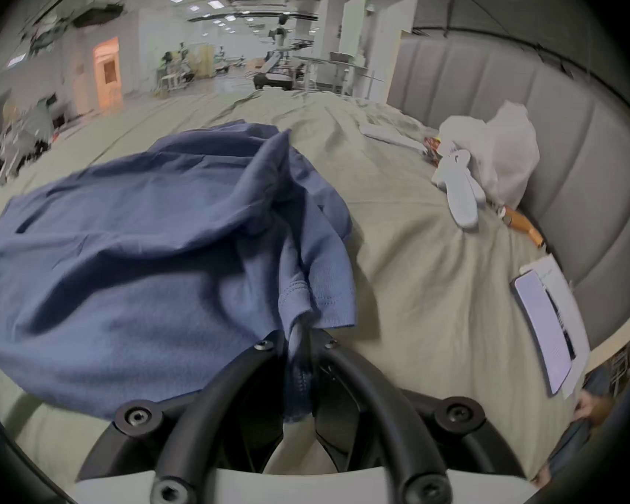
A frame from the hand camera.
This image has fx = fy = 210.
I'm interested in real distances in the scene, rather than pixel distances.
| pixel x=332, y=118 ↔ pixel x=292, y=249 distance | 405 mm |
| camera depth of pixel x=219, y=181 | 189 mm |
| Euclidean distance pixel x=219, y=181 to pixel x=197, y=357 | 163 mm |
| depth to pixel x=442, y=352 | 122 mm |
